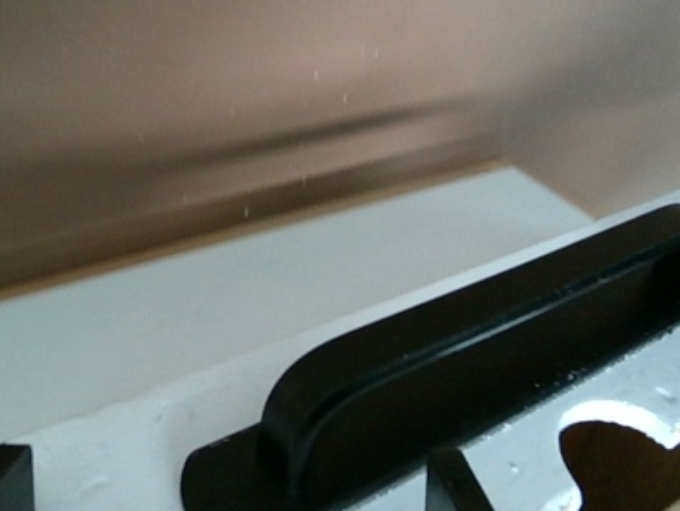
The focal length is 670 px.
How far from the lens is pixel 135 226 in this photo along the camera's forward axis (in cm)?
29.1

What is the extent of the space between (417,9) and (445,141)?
0.306ft

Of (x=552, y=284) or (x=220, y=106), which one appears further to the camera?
(x=220, y=106)

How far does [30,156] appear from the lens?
9.45 inches

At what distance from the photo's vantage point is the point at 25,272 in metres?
0.270

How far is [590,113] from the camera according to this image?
0.464 m

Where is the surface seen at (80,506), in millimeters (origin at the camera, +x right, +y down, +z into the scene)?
(-60, 58, 155)

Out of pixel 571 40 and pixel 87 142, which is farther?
pixel 571 40

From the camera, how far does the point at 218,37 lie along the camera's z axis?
0.258 meters

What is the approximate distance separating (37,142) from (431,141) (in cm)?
21.8

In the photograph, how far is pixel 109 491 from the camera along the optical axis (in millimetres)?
159

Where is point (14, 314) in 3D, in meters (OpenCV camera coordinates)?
(-0.132, 0.024, 0.262)

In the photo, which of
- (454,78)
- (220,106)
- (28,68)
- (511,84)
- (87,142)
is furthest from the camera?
(511,84)

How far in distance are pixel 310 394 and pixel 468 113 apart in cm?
26.4

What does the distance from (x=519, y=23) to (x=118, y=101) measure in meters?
0.225

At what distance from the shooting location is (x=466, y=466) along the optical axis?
14.4 cm

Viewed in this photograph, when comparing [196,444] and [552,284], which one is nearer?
[196,444]

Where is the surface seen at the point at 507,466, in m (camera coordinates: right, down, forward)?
(0.044, 0.055, 0.186)

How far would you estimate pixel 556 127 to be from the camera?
0.450m

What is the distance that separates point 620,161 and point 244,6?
37.4 centimetres

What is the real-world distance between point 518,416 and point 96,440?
115 mm

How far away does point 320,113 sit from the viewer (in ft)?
1.041

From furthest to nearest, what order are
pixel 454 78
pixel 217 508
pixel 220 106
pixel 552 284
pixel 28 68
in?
pixel 454 78 → pixel 220 106 → pixel 28 68 → pixel 552 284 → pixel 217 508
